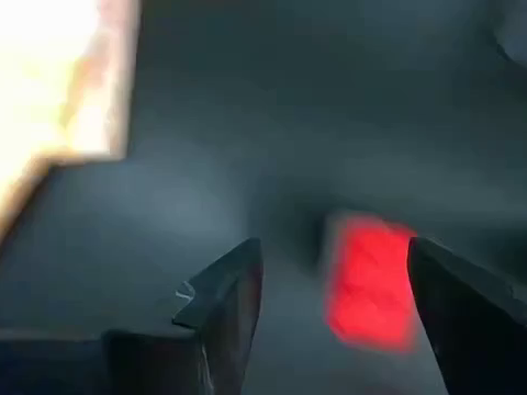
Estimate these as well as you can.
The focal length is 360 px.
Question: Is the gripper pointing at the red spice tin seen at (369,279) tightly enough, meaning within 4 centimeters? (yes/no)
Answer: no

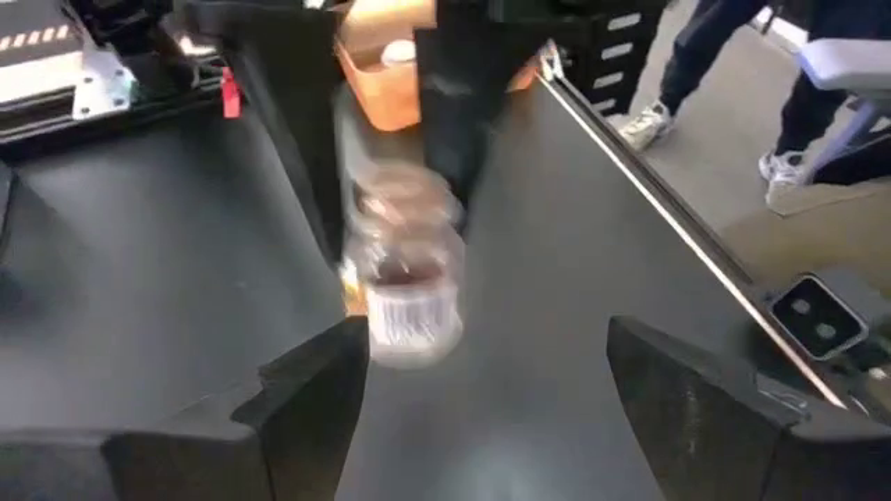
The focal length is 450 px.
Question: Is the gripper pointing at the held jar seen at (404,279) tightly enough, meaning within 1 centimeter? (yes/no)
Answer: no

